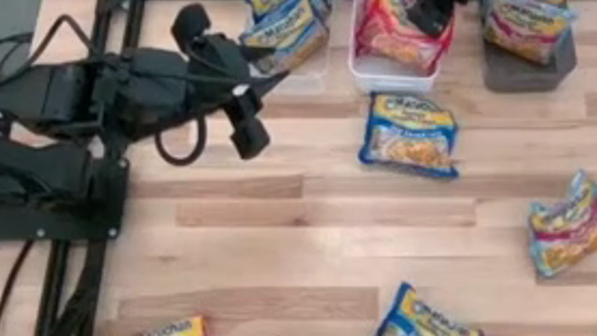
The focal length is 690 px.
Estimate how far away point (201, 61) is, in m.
0.724
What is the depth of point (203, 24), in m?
0.773
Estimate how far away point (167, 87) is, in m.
0.652
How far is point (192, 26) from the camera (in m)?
0.771
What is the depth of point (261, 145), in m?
0.756
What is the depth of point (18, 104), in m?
0.674
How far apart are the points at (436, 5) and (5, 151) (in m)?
0.589
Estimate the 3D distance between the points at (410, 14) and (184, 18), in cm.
32.0
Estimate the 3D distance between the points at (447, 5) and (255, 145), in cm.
38.0
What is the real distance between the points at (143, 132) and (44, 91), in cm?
10.2
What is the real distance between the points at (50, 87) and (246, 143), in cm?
20.5
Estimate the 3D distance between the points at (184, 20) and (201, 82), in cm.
8.8
